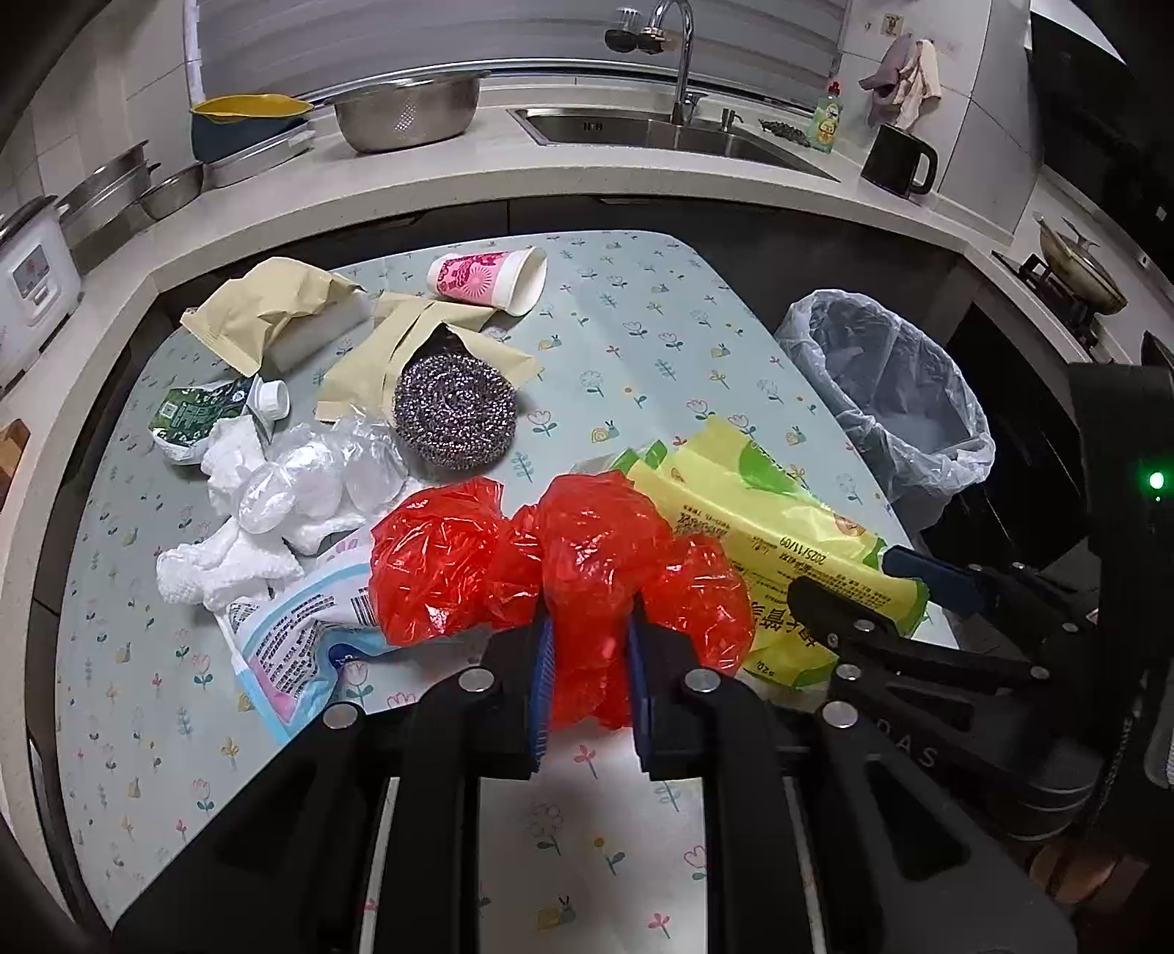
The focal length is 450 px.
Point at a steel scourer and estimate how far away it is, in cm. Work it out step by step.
Pixel: (456, 412)
Edge pixels: (394, 409), (515, 414)
Apparent span = √((515 - 394)² + (414 - 409)²) = 121 px
Real span ≈ 7.1 cm
Distance = focal length × real span / apparent span = 450 × 7.1 / 121 = 26.4 cm
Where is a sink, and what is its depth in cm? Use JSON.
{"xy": [661, 133], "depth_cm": 80.9}
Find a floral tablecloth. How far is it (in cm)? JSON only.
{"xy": [646, 346], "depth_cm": 34.5}
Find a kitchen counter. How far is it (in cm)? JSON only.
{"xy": [514, 169], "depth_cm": 43.7}
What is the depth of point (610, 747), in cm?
18.3
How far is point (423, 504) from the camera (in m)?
0.144
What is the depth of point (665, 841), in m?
0.156
